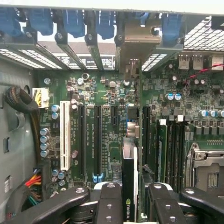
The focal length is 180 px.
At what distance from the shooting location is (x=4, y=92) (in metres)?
0.177

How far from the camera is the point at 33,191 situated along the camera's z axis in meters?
0.211

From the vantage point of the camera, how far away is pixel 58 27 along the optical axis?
0.407ft

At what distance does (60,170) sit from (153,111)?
0.471ft

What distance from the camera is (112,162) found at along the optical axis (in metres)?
0.242

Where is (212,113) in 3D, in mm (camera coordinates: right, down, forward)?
(129, 2, 228)

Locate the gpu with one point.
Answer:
(130, 179)

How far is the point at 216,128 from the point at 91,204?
0.670ft

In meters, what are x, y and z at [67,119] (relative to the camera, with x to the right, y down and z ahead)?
(-0.054, 0.009, 0.230)

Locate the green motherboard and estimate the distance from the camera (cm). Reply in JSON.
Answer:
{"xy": [106, 89], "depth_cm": 23.7}

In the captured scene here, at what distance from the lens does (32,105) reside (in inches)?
7.56

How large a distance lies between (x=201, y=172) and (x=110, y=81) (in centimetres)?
17.2

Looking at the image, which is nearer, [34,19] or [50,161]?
[34,19]

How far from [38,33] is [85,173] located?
0.578ft

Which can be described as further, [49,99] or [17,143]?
[49,99]

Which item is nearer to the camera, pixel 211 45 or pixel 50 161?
pixel 211 45

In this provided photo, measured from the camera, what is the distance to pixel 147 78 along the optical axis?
23.5cm

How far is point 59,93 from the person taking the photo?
23.7cm

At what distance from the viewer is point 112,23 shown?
11.7 centimetres
